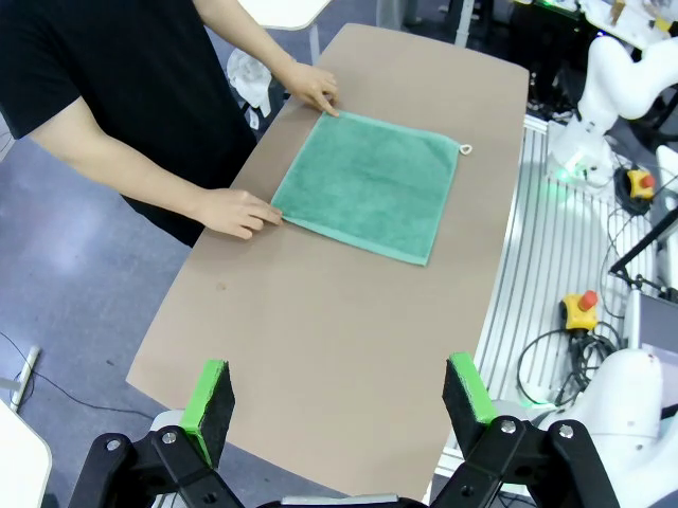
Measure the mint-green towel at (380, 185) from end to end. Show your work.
Real span ≈ 34.3 cm
Edge pixels: (295, 161), (444, 204)
Span in the image = √((444 − 295)² + (204 − 161)²) = 155 px
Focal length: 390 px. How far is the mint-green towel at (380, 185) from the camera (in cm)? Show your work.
Depth = focal length × real span ÷ span in the image = 390 × 34.3 ÷ 155 = 86.3 cm
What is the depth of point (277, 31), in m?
2.500
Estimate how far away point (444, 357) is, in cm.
65.8
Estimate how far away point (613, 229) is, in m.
0.897
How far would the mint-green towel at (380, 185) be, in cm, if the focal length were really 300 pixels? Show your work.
Depth = focal length × real span ÷ span in the image = 300 × 34.3 ÷ 155 = 66.4 cm
